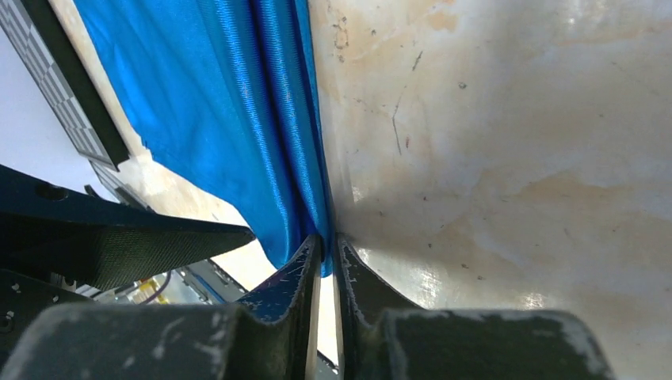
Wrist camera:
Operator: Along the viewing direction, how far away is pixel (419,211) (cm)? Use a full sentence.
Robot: Along the camera's viewing axis, pixel (419,211) is 11 cm out.
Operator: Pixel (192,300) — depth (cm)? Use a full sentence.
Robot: Pixel (192,300) is at a depth of 55 cm.
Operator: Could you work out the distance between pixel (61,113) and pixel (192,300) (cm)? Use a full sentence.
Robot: The distance from pixel (61,113) to pixel (192,300) is 35 cm.
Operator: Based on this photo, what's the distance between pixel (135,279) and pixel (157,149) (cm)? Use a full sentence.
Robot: As the crow flies, pixel (135,279) to pixel (157,149) is 14 cm.
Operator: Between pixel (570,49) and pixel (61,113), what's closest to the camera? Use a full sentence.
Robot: Between pixel (570,49) and pixel (61,113), the one more in the foreground is pixel (570,49).
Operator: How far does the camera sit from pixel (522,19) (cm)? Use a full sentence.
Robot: The depth of pixel (522,19) is 7 cm.
